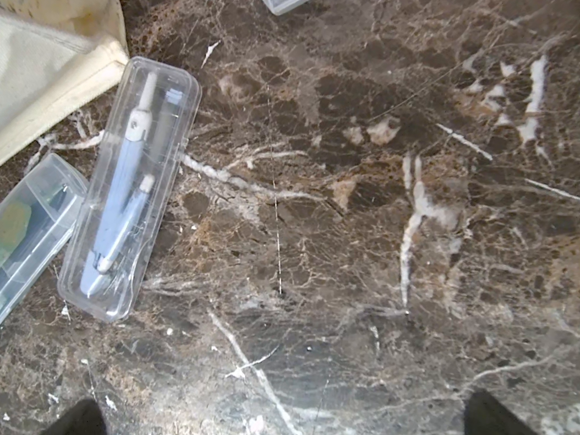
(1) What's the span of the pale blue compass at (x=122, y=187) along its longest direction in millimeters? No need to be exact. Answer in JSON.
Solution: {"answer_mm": 139}
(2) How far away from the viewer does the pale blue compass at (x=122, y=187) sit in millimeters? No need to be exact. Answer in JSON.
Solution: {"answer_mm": 209}
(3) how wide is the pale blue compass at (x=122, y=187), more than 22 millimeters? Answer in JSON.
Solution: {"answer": true}
